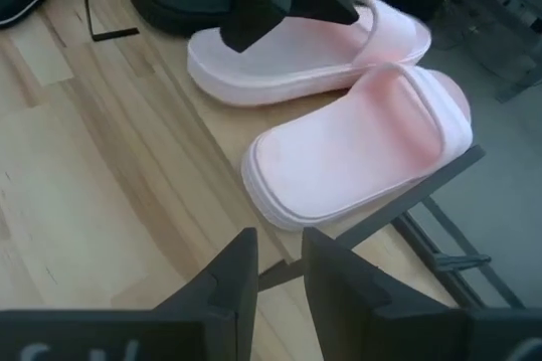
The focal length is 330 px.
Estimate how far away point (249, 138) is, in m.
0.262
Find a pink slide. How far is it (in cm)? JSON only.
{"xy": [361, 148], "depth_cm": 25.5}
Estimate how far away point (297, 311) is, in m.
0.361
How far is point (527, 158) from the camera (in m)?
2.005
